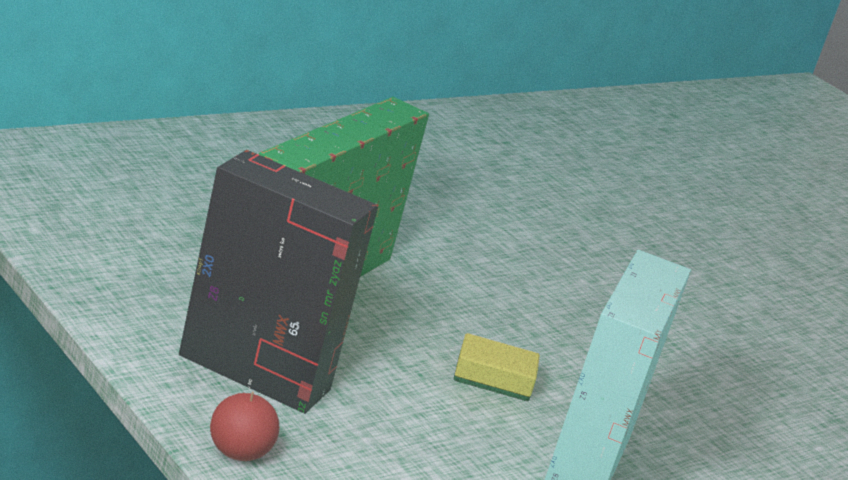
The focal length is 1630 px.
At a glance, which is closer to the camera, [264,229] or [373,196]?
[264,229]

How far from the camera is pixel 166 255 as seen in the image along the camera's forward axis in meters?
1.924

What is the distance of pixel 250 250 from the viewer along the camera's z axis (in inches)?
65.29

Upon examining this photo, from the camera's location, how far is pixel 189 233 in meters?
1.984

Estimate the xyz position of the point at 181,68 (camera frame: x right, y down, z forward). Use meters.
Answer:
(-0.333, -0.235, 2.229)

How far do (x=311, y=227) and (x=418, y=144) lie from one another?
379 millimetres

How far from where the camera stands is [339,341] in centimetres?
171.3

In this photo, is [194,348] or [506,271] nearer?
[194,348]

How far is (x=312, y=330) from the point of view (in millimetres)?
1662

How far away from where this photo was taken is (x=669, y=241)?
2301mm

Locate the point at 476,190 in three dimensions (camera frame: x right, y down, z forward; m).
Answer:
(0.074, -0.070, 2.294)

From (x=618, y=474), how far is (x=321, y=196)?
1.458 ft

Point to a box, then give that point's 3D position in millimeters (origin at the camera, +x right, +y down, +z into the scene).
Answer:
(276, 279), at (-150, 40, 1658)

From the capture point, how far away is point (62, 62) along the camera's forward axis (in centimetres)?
210.9

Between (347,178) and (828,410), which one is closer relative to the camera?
(347,178)

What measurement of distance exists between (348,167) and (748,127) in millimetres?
1160

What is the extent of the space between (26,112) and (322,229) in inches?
26.33

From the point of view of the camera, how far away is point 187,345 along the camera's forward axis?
173.3 cm
